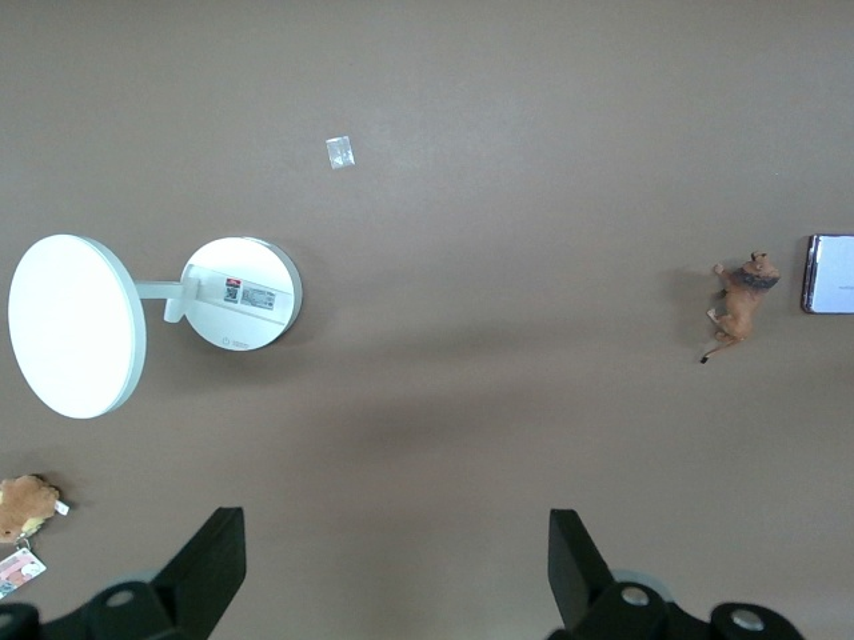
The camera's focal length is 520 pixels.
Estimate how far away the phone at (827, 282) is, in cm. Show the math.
Physical size ≈ 8.8 cm
Edges: (827, 235), (827, 314)
Apparent size = 314 - 235 = 79 px
Distance = focal length * physical size / apparent size = 520 * 8.8 / 79 = 57.9 cm
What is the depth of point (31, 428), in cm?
58.0
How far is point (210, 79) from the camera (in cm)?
52.0
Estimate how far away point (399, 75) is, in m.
0.524
